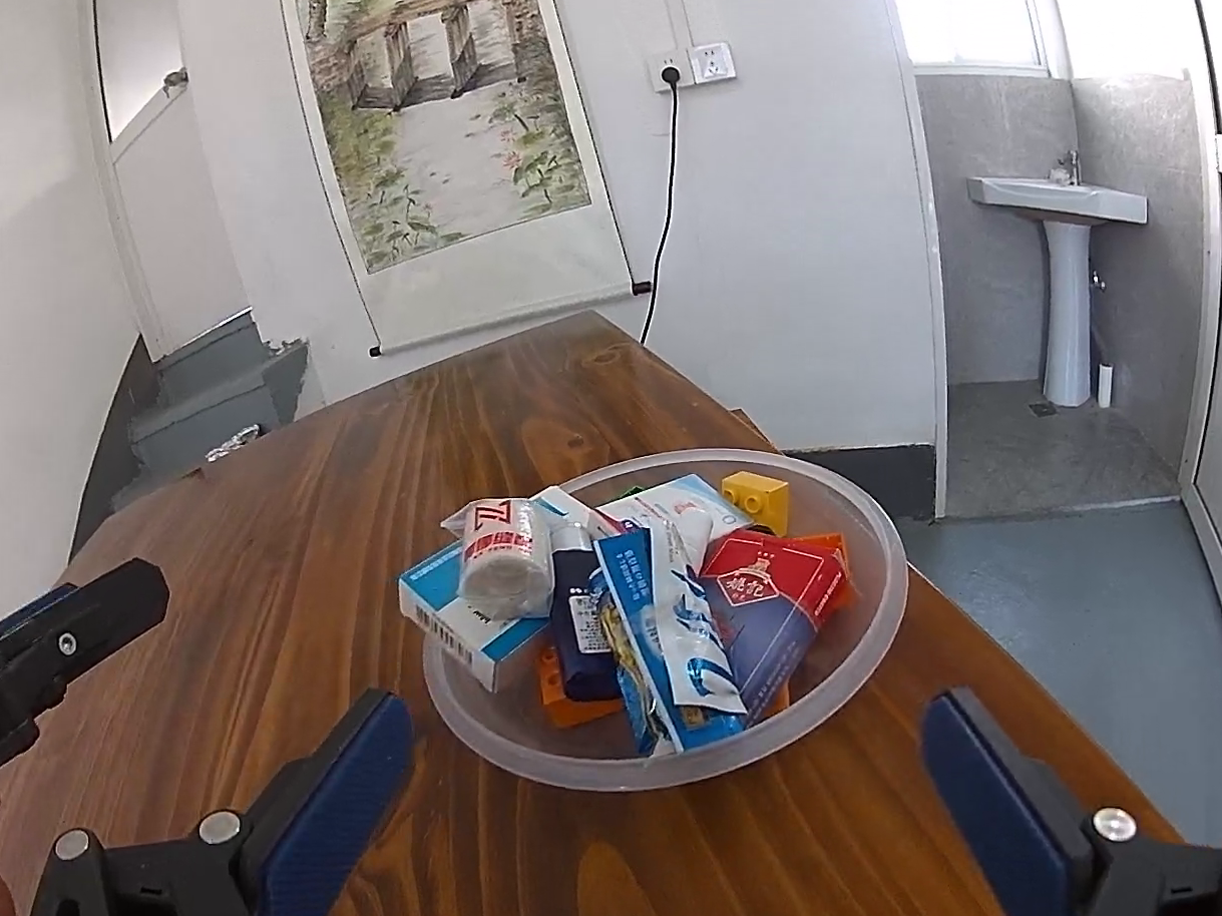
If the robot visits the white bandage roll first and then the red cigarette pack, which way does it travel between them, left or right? right
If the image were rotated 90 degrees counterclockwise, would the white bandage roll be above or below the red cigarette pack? below
